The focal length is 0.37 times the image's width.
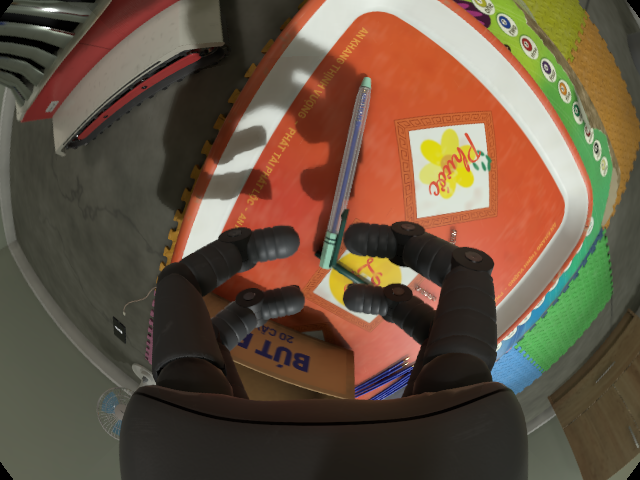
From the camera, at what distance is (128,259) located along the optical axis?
52.3cm

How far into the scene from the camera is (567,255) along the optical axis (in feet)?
0.461

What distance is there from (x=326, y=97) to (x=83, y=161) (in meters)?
0.775

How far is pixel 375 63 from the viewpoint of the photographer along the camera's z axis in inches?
4.86

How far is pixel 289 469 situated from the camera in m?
0.019

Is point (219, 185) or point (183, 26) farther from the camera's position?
point (183, 26)

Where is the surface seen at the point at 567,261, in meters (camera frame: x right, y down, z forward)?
(0.248, 0.022, 0.140)

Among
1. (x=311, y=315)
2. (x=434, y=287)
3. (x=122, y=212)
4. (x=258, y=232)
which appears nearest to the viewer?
(x=258, y=232)

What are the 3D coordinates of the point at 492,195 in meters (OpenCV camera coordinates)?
(0.137, -0.035, 0.149)

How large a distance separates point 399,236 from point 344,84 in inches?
4.30

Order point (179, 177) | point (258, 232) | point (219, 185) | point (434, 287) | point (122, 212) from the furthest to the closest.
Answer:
point (122, 212) → point (179, 177) → point (434, 287) → point (219, 185) → point (258, 232)

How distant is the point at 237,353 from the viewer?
0.163 metres

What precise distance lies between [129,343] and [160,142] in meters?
0.883

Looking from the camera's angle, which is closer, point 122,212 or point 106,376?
point 122,212

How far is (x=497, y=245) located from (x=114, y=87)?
0.577 meters

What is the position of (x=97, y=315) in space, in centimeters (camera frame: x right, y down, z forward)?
(-101.6, 34.5, 68.6)

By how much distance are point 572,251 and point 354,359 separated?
0.262 m

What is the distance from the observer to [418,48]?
114 mm

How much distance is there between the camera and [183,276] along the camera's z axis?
74 millimetres

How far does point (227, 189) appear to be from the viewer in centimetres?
16.0

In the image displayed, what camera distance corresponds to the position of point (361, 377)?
0.787 feet

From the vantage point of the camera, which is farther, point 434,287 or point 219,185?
point 434,287

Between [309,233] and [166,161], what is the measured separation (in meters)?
0.428
